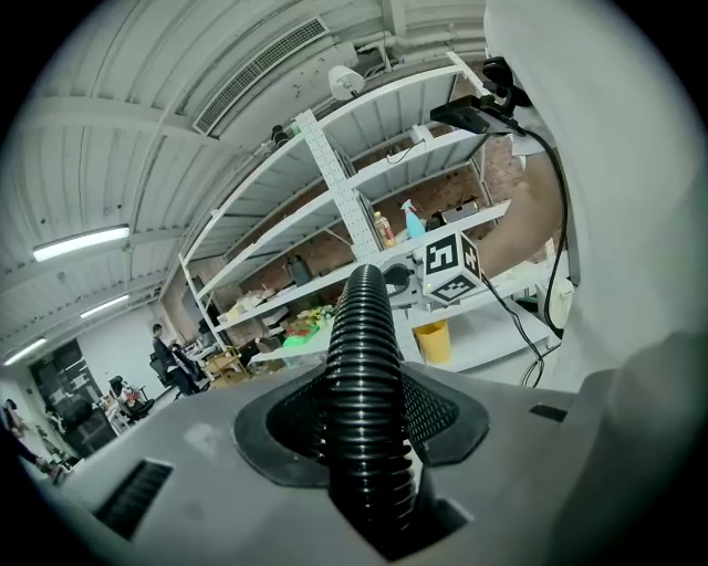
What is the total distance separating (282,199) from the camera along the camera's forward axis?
57.65 inches

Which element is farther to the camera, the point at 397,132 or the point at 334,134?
the point at 397,132

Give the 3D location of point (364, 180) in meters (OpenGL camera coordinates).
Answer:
(0.030, 0.512, -0.772)

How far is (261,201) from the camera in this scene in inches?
50.69

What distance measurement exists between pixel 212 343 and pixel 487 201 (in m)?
4.27

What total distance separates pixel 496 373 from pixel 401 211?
1433mm

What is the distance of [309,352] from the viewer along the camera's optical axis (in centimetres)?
116.5

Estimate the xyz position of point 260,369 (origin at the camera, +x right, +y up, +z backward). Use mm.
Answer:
(-1111, -1002, -1616)

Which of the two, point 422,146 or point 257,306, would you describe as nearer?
point 422,146

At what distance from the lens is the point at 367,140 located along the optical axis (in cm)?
107.0

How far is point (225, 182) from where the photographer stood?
1.53 metres

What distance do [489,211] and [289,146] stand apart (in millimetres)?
1142

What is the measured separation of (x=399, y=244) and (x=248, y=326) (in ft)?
8.36

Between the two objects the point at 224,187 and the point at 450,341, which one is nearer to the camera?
the point at 450,341

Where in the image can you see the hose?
(364, 366)

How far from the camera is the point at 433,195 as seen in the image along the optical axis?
1253 millimetres

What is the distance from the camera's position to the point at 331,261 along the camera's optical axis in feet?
5.42

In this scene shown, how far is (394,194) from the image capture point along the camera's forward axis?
129.6 centimetres
